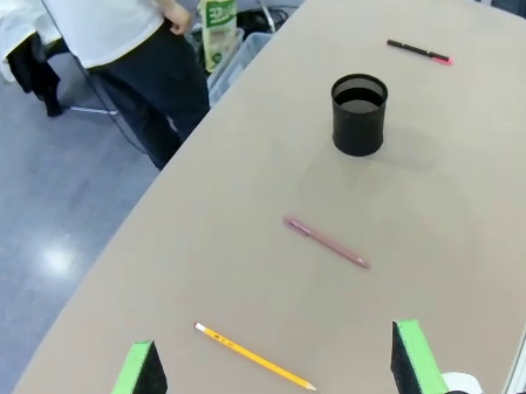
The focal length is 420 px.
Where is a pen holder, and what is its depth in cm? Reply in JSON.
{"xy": [357, 95], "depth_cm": 62.8}
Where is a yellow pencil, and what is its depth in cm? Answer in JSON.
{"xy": [210, 332], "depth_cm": 54.5}
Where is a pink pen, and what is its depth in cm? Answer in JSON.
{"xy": [289, 221], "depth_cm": 61.2}
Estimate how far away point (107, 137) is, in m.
2.123
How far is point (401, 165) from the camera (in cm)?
63.6
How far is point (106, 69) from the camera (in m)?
1.202
